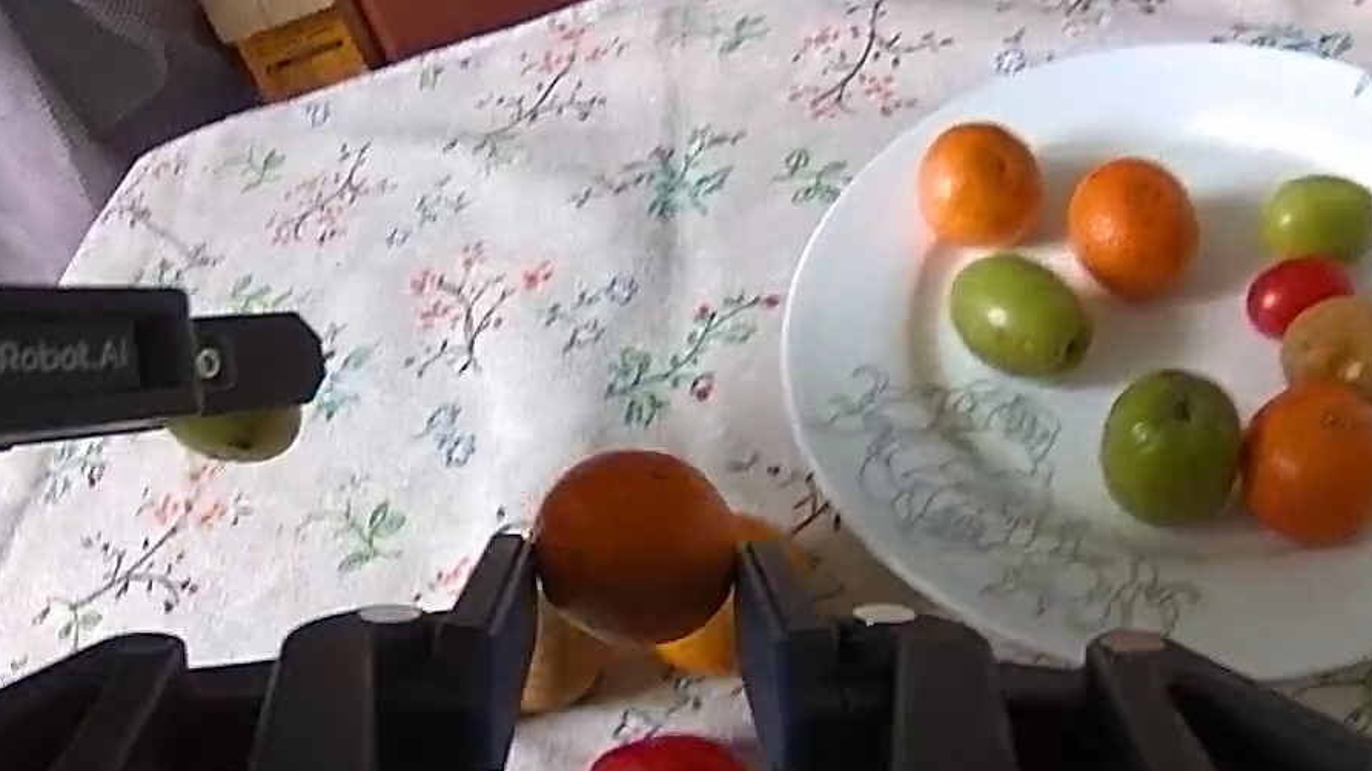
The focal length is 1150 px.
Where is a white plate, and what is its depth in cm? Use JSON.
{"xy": [964, 472], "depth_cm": 23.7}
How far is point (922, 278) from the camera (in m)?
0.28
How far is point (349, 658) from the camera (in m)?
0.09
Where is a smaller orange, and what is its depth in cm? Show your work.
Pixel: (980, 188)
Opposite edges: (919, 185), (1042, 185)
Span in the image = 1042 − 919 = 123 px
True span ≈ 3.2 cm
Distance from the camera = focal length × true span / span in the image = 1150 × 3.2 / 123 = 29.9 cm
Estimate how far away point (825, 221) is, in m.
0.30
